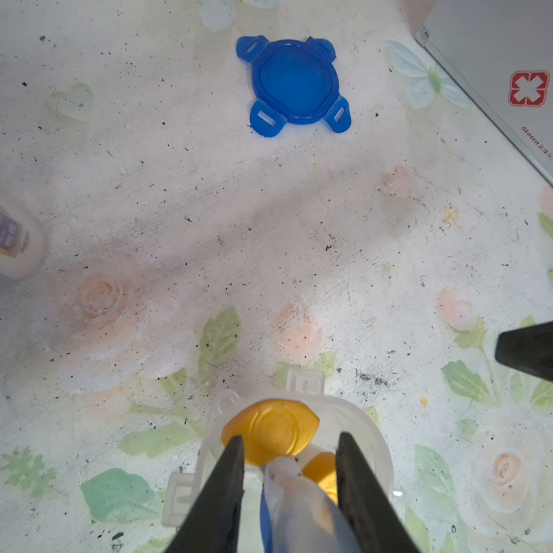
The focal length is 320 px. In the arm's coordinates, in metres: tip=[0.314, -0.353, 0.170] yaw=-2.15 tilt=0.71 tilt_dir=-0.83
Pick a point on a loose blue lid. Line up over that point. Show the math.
Loose blue lid: pixel (295, 83)
Spot straight below the gripper: (274, 424)
Offset right in the picture ≈ 0.036 m
Offset up in the picture ≈ 0.268 m
Picture right, in the arm's axes = (cos(yaw), sin(yaw)) = (cos(-2.15), sin(-2.15)) = (-0.547, -0.837)
Picture up, in the arm's axes = (-sin(yaw), cos(yaw)) = (0.837, -0.547)
Move = offset right × picture right + offset up × picture up = 0.036 × (-0.547, -0.837) + 0.268 × (0.837, -0.547) = (0.205, -0.177) m
New position = tip + move = (0.314, -0.353) + (0.205, -0.177) = (0.519, -0.530) m
Length of the move = √(0.205² + (-0.177)²) = 0.271 m
Lined up before moving (within 0.02 m)? 0.271 ≥ 0.02, so no
